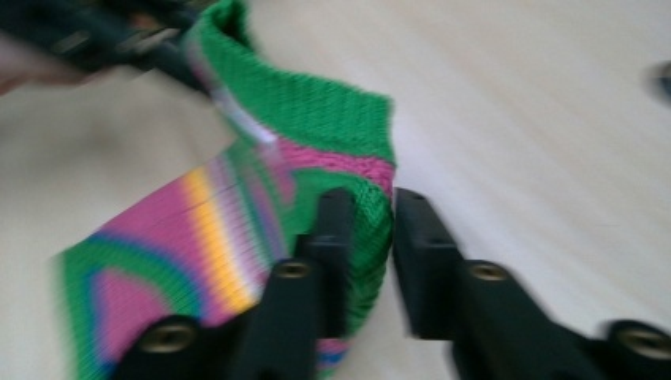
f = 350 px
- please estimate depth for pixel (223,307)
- 0.200 meters
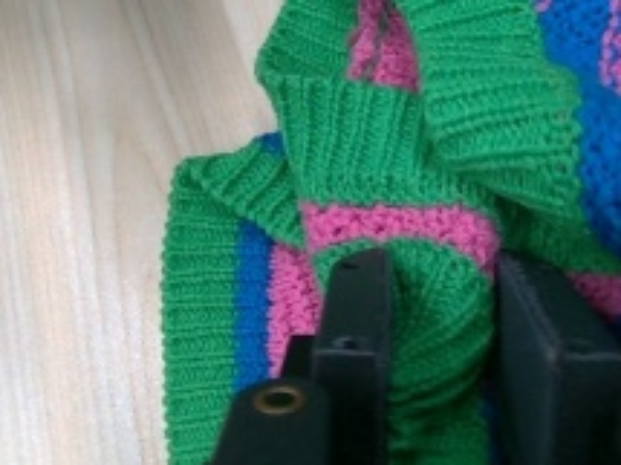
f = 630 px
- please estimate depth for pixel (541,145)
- 0.075 meters
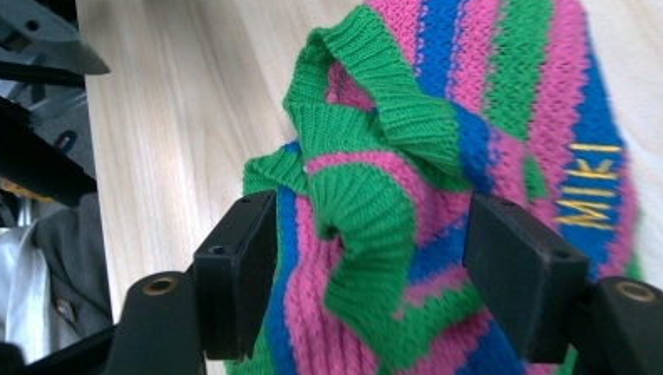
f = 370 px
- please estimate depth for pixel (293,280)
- 0.125 meters
